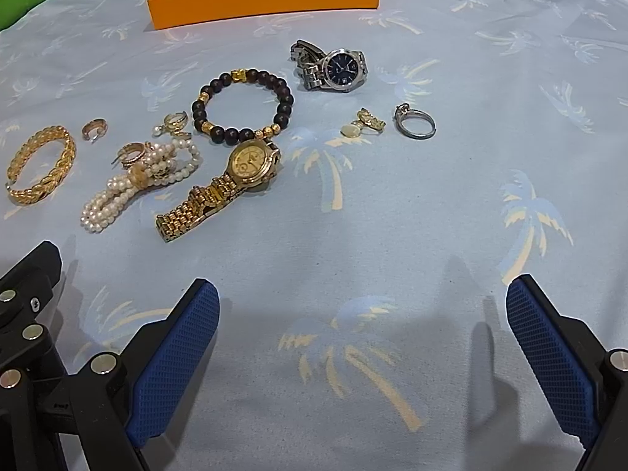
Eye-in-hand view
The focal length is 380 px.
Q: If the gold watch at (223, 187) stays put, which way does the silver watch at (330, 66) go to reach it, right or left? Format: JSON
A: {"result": "left"}
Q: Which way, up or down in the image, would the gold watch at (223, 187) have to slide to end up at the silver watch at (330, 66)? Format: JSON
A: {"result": "up"}
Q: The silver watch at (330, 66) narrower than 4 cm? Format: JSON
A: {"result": true}
